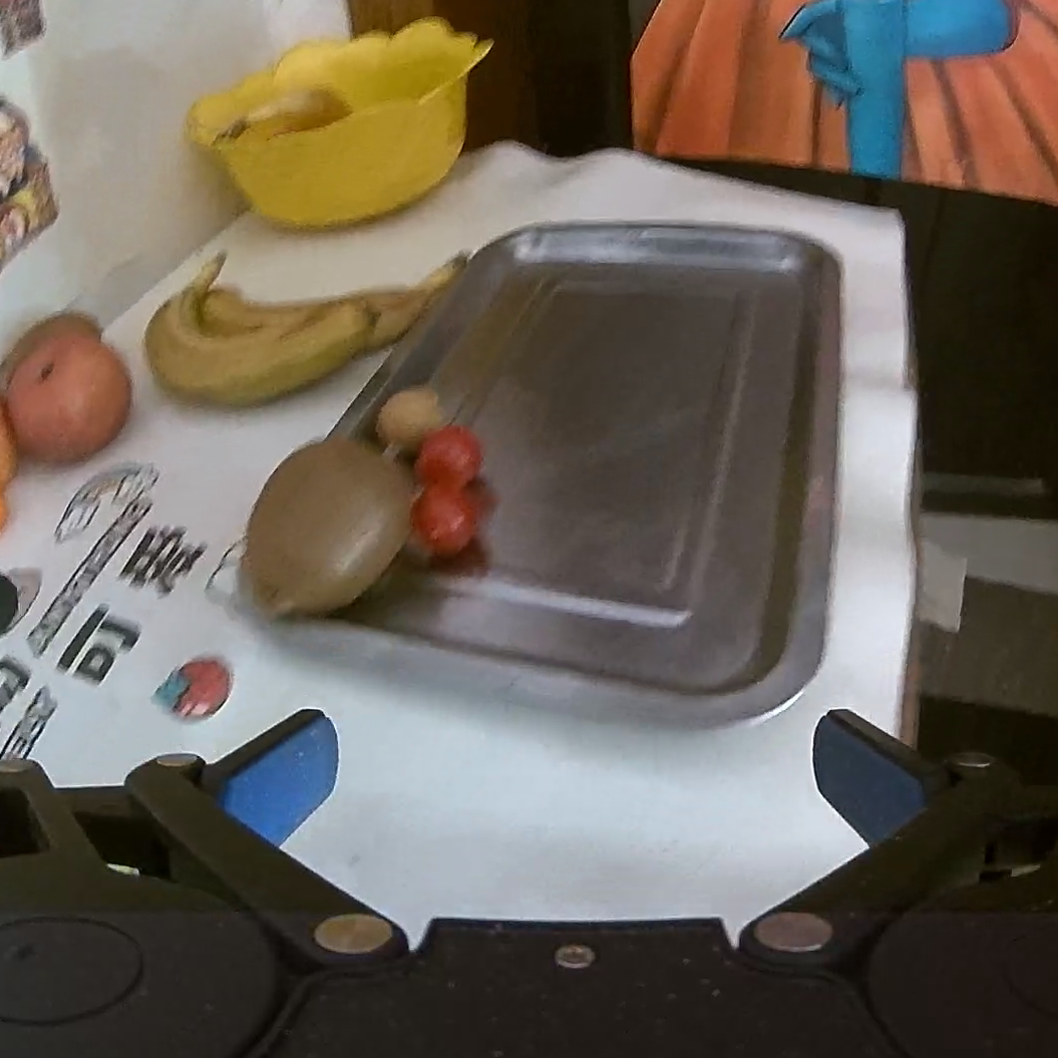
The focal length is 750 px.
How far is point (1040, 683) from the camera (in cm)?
90.1
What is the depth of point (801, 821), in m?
0.20
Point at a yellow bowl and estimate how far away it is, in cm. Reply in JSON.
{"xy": [374, 159], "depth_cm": 42.6}
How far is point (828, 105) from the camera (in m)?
0.69
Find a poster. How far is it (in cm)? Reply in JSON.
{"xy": [937, 15], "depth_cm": 57.8}
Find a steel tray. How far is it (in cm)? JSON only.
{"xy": [647, 381], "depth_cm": 33.4}
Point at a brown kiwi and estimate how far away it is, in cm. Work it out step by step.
Location: (329, 521)
Endpoints: (271, 613), (376, 450)
Span in pixels = √((376 - 271)² + (613 - 450)²) = 194 px
True span ≈ 6.6 cm
Distance = focal length · true span / span in pixels = 750 · 6.6 / 194 = 25.5 cm
